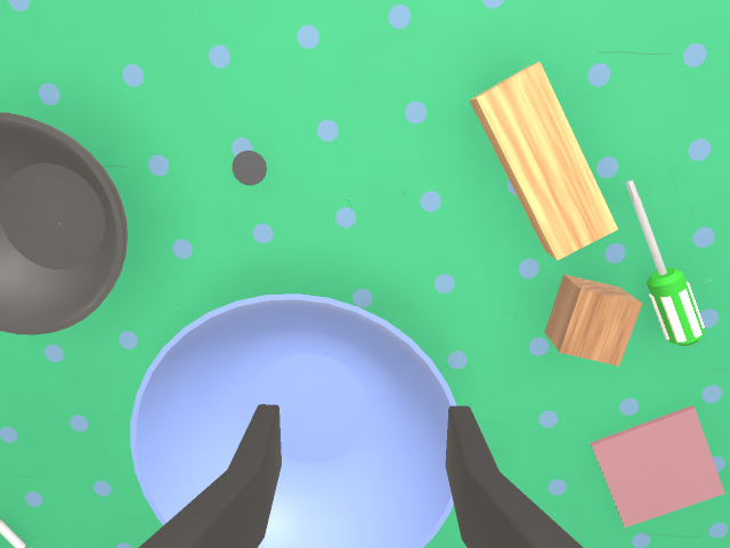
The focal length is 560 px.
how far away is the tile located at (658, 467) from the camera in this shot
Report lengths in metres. Close to 0.351 metres.
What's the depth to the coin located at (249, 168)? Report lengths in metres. Its depth is about 0.315 metres.
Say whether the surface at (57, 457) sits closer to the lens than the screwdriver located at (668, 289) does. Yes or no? no
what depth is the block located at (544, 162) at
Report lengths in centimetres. Close to 28.6 centimetres.
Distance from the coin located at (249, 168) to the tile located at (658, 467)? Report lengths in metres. Roughly 0.308 metres in a straight line.
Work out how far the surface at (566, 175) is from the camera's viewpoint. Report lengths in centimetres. Its depth is about 28.7 centimetres.
